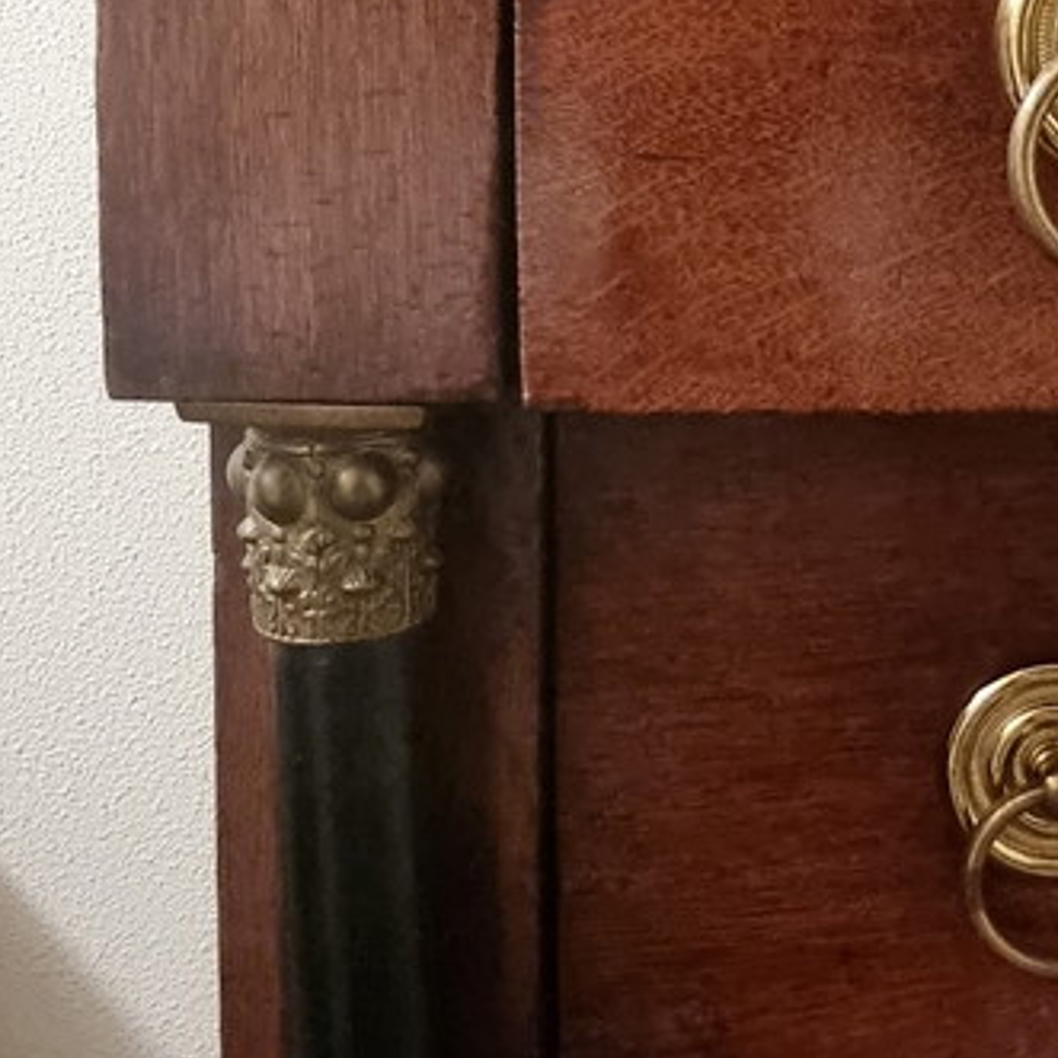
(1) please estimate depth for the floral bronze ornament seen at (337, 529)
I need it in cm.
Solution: 49.1
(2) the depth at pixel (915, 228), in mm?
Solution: 472
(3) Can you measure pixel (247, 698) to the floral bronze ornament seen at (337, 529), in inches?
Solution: 2.2
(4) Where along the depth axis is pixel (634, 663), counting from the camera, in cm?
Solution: 52.4
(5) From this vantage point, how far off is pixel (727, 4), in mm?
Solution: 468
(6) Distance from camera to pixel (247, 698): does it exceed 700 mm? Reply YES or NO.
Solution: NO
